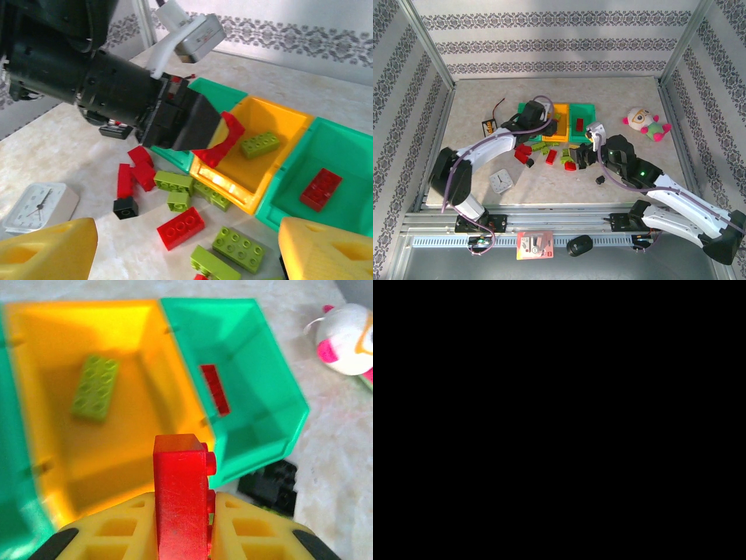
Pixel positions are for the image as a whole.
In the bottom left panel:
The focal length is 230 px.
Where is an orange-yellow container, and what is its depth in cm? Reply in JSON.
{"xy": [35, 367], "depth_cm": 15.9}
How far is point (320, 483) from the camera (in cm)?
31.3
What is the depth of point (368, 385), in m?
0.401
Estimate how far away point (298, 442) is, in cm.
32.2
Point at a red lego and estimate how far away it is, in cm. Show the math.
Position in the image: (215, 388)
Edges: (207, 365), (226, 415)
Apparent size = √((226 - 207)² + (415 - 365)²) = 53 px
Real size ≈ 6.4 cm
Distance from the camera = focal length · real size / apparent size = 230 · 6.4 / 53 = 27.8 cm
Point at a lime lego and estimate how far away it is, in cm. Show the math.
Position in the image: (94, 387)
Edges: (87, 418), (103, 357)
Apparent size = √((103 - 87)² + (418 - 357)²) = 63 px
Real size ≈ 6.5 cm
Distance from the camera = focal length · real size / apparent size = 230 · 6.5 / 63 = 23.7 cm
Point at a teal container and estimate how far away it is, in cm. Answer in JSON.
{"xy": [262, 367], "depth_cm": 26.4}
